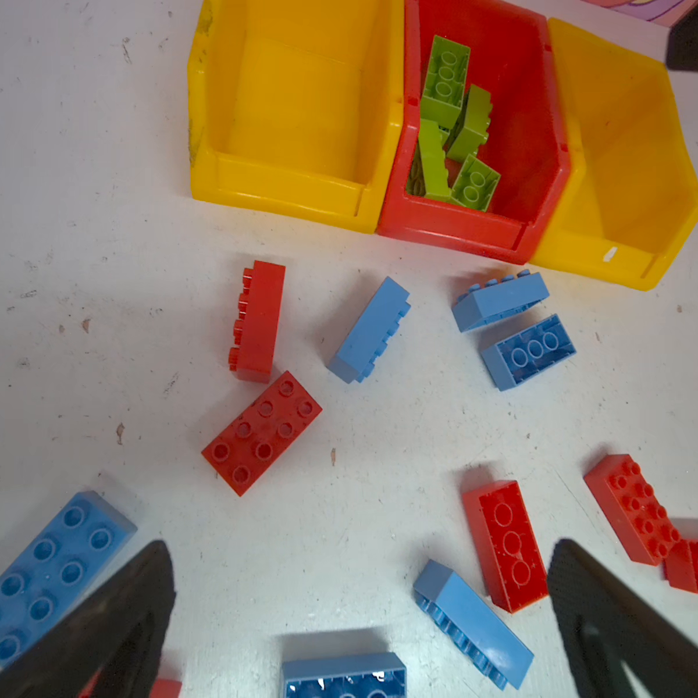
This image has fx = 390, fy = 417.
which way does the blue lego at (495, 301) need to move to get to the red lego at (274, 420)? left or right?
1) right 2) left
2)

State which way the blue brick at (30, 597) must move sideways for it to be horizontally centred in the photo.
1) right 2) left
1)

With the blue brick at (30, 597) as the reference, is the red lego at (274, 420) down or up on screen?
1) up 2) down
1)

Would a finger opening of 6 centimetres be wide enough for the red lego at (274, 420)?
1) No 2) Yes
2)

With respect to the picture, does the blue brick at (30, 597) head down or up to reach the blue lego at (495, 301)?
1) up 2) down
1)

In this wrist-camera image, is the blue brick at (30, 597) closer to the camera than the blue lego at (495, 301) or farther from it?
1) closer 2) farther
1)

